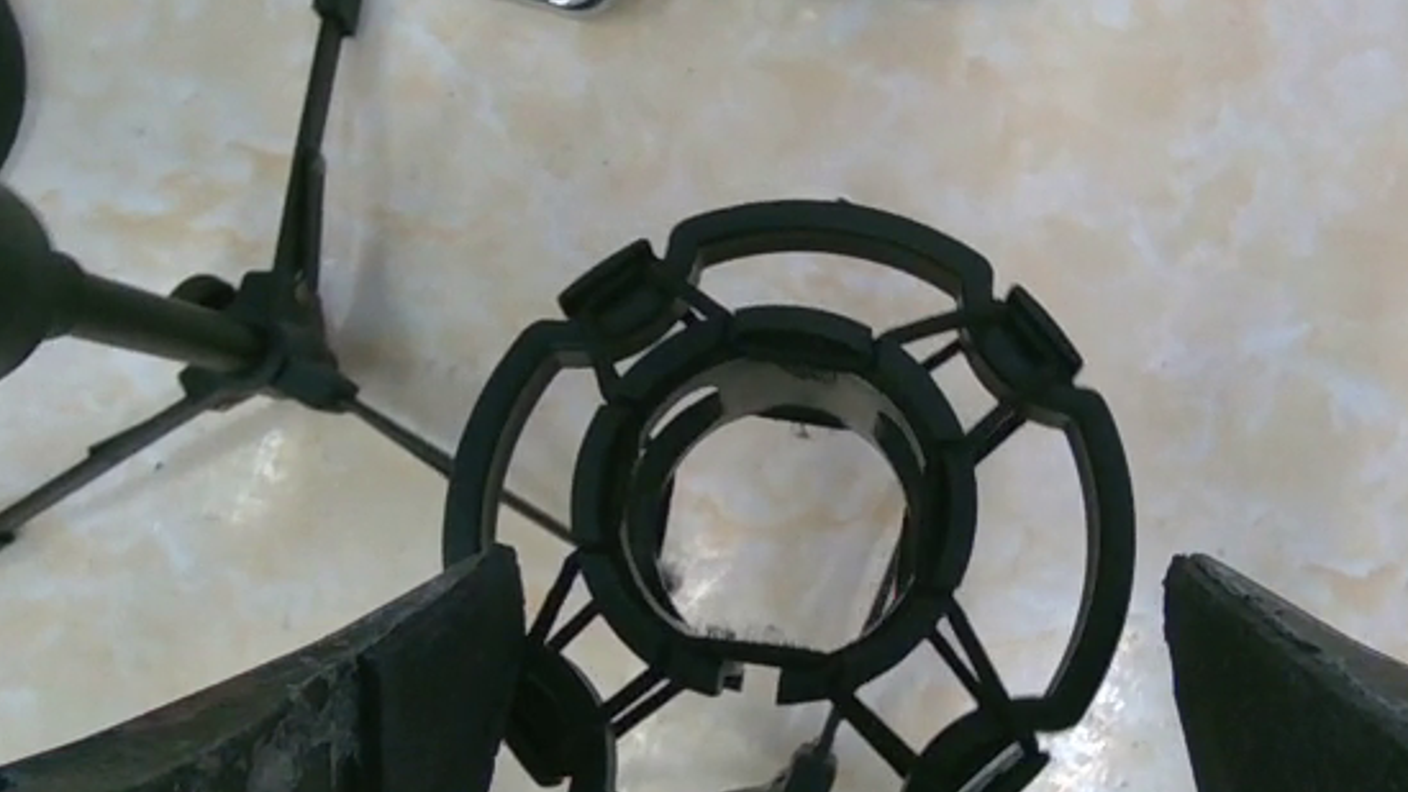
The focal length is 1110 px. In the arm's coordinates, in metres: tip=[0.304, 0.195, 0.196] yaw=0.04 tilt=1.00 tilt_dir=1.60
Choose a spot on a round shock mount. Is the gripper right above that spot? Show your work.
Round shock mount: at (693, 362)
Going straight down, the gripper lands at: (848, 569)
Offset right in the image ≈ -0.023 m
Offset up in the image ≈ 0.032 m
Image right, in the arm's axes = (cos(yaw), sin(yaw)) = (cos(0.04), sin(0.04)) = (0.999, 0.040)
Image up, in the arm's axes = (-sin(yaw), cos(yaw)) = (-0.040, 0.999)
Move = offset right * image right + offset up * image up = -0.023 * (0.999, 0.040) + 0.032 * (-0.040, 0.999) = (-0.024, 0.031) m
Goal = tip + move = (0.304, 0.195) + (-0.024, 0.031) = (0.280, 0.226) m
Length of the move = sqrt((-0.024)^2 + 0.031^2) = 0.039 m
Lined up (within 0.02 m)? 0.039 >= 0.02, so no
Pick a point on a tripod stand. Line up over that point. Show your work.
Tripod stand: at (242, 331)
Going straight down, the gripper lands at: (848, 569)
Offset right in the image ≈ -0.153 m
Offset up in the image ≈ 0.059 m
Image right, in the arm's axes = (cos(yaw), sin(yaw)) = (cos(0.04), sin(0.04)) = (0.999, 0.040)
Image up, in the arm's axes = (-sin(yaw), cos(yaw)) = (-0.040, 0.999)
Move = offset right * image right + offset up * image up = -0.153 * (0.999, 0.040) + 0.059 * (-0.040, 0.999) = (-0.155, 0.053) m
Goal = tip + move = (0.304, 0.195) + (-0.155, 0.053) = (0.149, 0.248) m
Length of the move = sqrt((-0.155)^2 + 0.053^2) = 0.164 m
Lined up before moving (within 0.02 m)? 0.164 >= 0.02, so no
